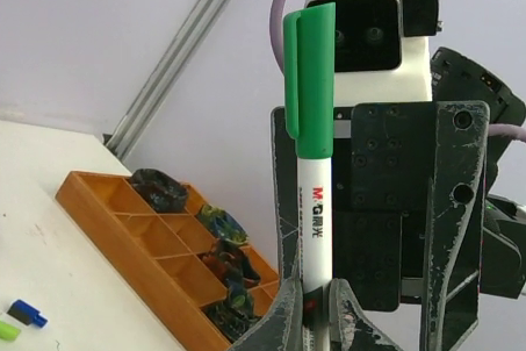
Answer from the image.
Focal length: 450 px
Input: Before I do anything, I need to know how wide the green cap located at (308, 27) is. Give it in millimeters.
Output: The width across the green cap located at (308, 27) works out to 13 millimeters.
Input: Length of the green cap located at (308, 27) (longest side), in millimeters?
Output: Tip to tip, the green cap located at (308, 27) measures about 39 millimeters.
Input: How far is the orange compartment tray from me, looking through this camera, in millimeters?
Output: Relative to the camera, the orange compartment tray sits at a depth of 575 millimeters.
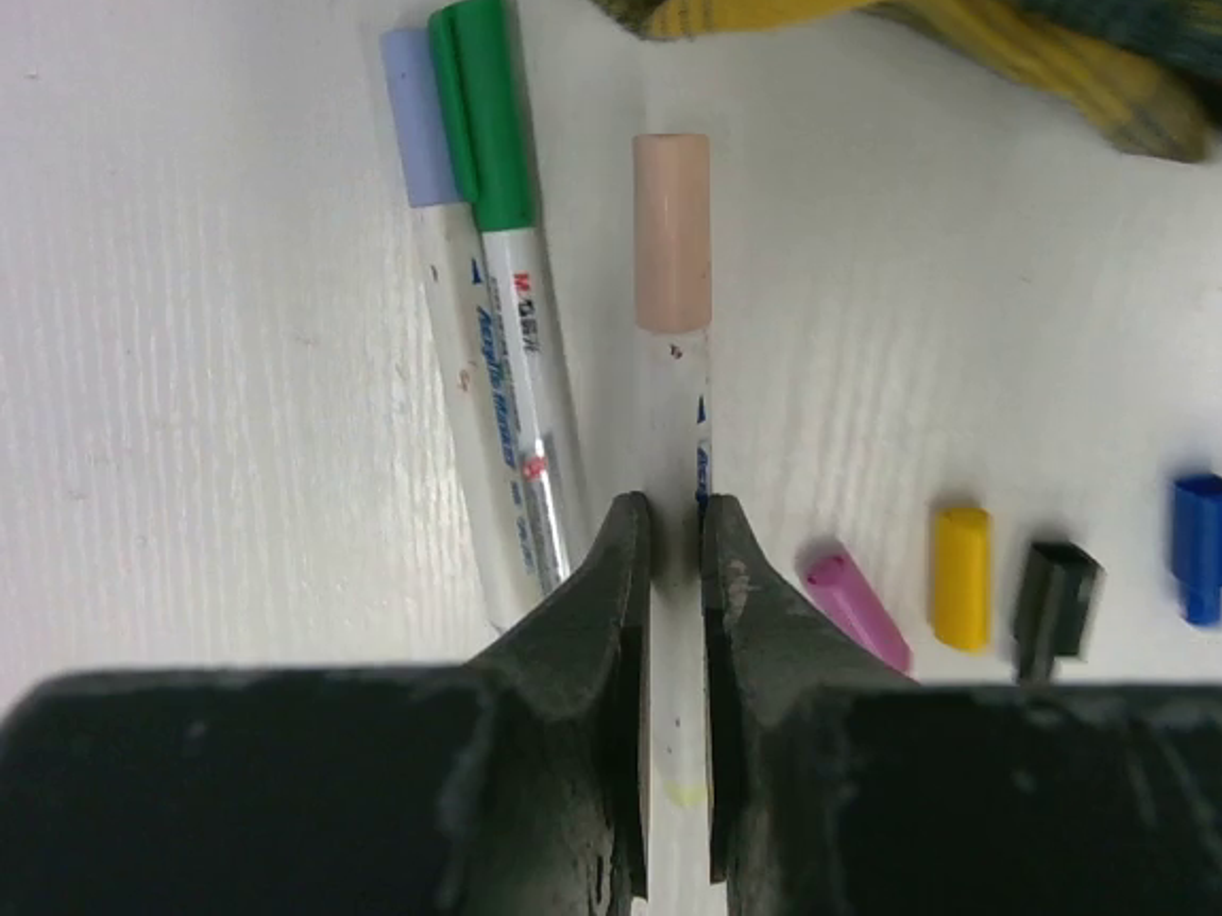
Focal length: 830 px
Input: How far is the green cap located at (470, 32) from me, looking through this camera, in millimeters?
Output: Relative to the camera, the green cap located at (470, 32) sits at a depth of 142 millimeters.
